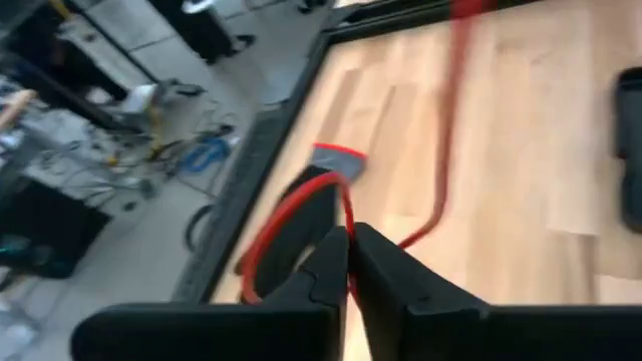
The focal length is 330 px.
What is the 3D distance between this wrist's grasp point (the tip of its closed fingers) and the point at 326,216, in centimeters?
24.9

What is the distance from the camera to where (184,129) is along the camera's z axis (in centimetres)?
227.2

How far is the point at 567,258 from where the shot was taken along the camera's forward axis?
250 mm

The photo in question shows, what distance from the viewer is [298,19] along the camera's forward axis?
2407mm

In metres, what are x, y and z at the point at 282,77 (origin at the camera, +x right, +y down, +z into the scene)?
(-0.260, -0.670, 2.051)

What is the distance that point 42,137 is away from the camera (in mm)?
1949

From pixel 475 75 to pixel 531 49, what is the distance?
65 mm

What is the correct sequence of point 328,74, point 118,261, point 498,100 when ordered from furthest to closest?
point 118,261
point 328,74
point 498,100

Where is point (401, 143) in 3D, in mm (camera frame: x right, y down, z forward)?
(93, -47, 387)

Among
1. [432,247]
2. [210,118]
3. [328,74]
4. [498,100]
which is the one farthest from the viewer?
[210,118]

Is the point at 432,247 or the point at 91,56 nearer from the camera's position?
the point at 432,247

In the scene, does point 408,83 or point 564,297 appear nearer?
point 564,297

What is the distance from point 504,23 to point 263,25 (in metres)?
2.583

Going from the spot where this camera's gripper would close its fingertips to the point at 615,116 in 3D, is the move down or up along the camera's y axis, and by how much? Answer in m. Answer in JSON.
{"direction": "up", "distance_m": 0.079}

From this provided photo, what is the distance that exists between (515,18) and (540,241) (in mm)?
304

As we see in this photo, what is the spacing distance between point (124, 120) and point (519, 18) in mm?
2774

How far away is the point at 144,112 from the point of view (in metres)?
2.395

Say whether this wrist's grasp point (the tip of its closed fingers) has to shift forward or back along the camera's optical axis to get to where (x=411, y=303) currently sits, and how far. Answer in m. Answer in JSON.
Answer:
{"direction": "back", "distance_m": 0.050}

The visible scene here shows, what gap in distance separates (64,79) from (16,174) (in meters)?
0.778

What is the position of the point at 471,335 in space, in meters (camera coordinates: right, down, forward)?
(0.019, 0.019, 0.041)

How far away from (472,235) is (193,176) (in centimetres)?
183.7

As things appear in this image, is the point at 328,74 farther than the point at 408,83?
Yes

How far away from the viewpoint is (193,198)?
5.857 ft

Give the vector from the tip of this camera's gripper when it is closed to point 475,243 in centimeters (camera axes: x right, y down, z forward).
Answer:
(12.5, 3.4, 17.7)

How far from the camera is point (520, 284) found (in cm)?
25.5

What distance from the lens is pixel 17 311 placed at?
1.973 metres

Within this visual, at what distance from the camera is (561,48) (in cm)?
35.6
